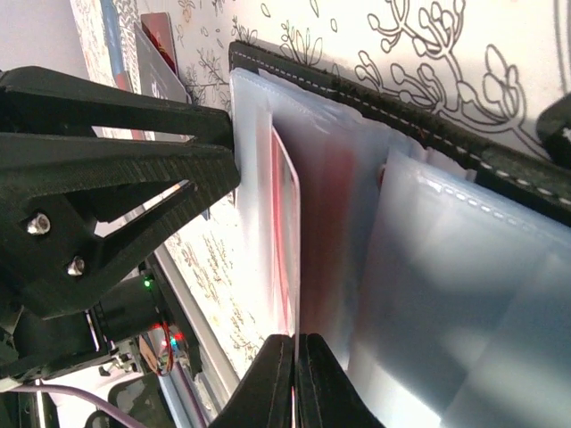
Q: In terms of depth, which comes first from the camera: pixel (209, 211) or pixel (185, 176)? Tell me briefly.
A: In the comparison between pixel (209, 211) and pixel (185, 176), the closer to the camera is pixel (185, 176).
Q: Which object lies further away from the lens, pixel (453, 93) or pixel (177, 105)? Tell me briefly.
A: Given pixel (453, 93) and pixel (177, 105), the farther one from the lens is pixel (177, 105).
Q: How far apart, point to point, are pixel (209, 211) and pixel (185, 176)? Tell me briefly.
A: The real-world distance between pixel (209, 211) and pixel (185, 176) is approximately 9.1 cm.
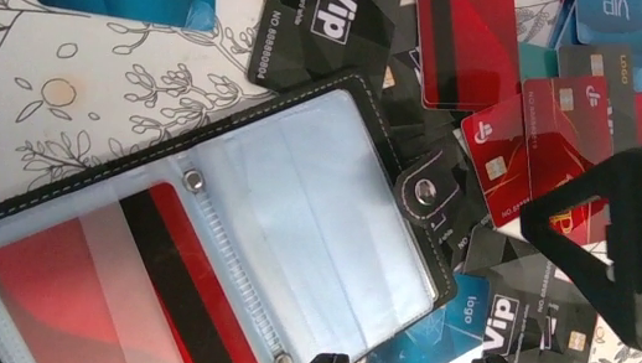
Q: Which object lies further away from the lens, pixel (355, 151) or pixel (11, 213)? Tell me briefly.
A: Given pixel (355, 151) and pixel (11, 213), the farther one from the lens is pixel (355, 151).
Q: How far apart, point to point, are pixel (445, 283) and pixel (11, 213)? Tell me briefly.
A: The real-world distance between pixel (445, 283) and pixel (11, 213) is approximately 15.5 cm.
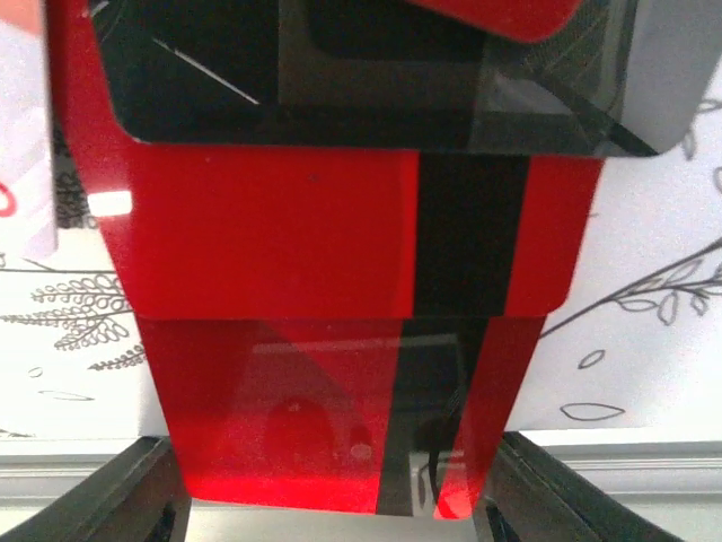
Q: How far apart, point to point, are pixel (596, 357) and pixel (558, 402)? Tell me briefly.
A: The real-world distance between pixel (596, 357) and pixel (558, 402) is approximately 1.0 cm.
